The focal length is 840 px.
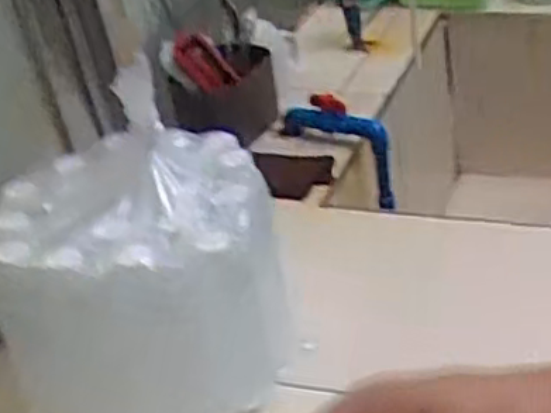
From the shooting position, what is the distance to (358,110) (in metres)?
1.219

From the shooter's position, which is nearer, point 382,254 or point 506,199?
point 382,254

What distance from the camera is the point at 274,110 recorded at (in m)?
1.143

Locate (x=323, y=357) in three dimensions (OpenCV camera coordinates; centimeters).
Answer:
(6.1, 18.8, 105.4)

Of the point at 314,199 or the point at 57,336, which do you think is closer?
the point at 57,336

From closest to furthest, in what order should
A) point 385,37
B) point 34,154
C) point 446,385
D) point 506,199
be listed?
point 446,385 < point 34,154 < point 385,37 < point 506,199

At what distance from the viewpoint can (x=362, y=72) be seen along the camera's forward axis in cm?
133.9

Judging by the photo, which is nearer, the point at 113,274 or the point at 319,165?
the point at 113,274

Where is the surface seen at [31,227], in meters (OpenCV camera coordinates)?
(-0.200, 0.017, 0.744)

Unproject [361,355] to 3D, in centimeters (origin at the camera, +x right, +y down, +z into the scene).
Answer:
(11.0, 19.1, 107.4)

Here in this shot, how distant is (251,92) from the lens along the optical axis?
111.6cm

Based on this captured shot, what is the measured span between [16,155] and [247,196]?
33.2 centimetres

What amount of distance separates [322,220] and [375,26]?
1.620 feet

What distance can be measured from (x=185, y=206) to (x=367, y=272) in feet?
1.163

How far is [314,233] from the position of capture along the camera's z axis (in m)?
0.986

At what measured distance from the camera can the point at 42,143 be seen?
0.940 meters

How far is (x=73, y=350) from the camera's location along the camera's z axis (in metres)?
0.713

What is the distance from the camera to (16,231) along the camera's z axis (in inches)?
28.98

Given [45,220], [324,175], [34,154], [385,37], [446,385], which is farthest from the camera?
[385,37]

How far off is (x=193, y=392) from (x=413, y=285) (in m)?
0.372

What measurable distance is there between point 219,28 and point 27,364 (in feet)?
1.817

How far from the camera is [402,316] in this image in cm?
104.6

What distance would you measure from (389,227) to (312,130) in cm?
21.2
